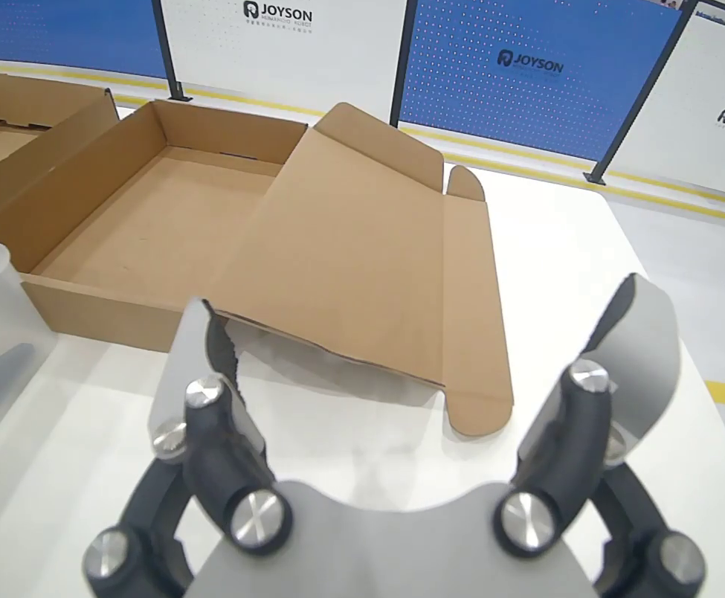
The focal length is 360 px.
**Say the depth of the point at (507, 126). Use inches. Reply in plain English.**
From the viewpoint of this photo, the point at (507, 126) is 87.7 in away.

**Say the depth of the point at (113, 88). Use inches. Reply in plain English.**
From the viewpoint of this photo, the point at (113, 88) is 96.1 in away.

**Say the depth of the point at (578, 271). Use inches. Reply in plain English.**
From the viewpoint of this photo, the point at (578, 271) is 16.8 in away.

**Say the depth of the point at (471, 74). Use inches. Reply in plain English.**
From the viewpoint of this photo, the point at (471, 74) is 80.0 in away.

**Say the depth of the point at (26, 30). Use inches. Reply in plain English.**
From the viewpoint of this photo, the point at (26, 30) is 89.7 in away.

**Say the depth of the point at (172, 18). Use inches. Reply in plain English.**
From the viewpoint of this photo, the point at (172, 18) is 82.4 in away.

